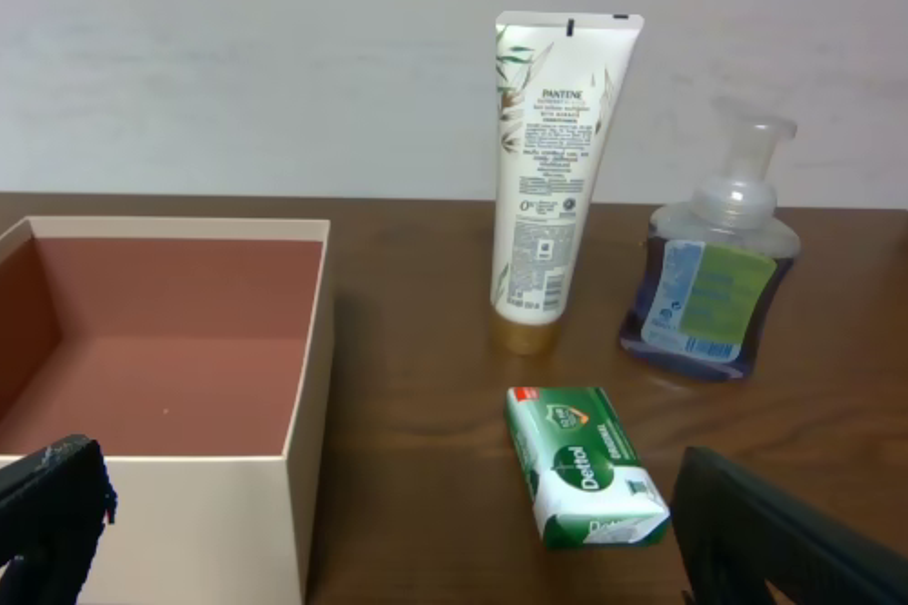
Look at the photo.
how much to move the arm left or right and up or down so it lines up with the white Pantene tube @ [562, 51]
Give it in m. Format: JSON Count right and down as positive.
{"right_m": 0.095, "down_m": -0.050}

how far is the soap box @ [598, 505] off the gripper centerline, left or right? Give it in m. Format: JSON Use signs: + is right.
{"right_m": 0.096}

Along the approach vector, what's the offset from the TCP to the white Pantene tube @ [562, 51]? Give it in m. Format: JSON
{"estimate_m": 0.265}

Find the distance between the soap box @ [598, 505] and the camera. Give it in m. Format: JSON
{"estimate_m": 0.262}

